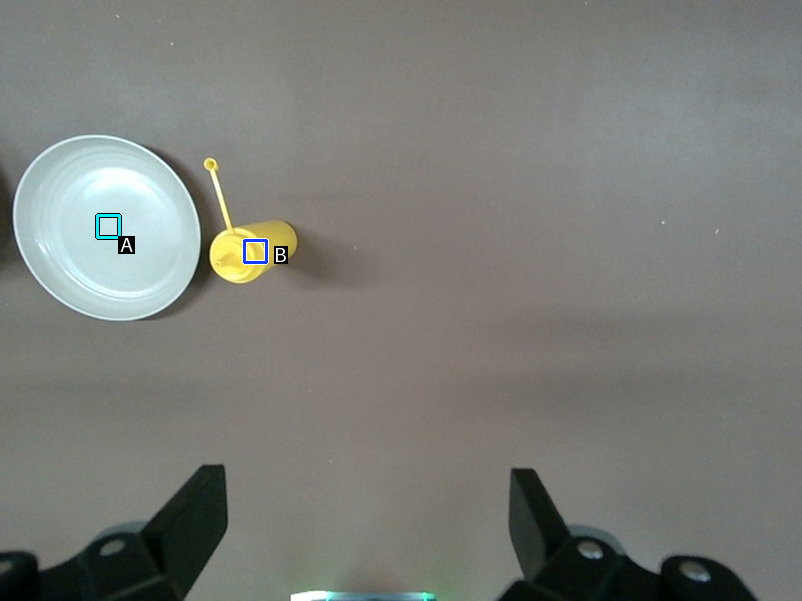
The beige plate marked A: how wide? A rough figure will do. ~20 cm.
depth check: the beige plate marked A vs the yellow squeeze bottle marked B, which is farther The beige plate.
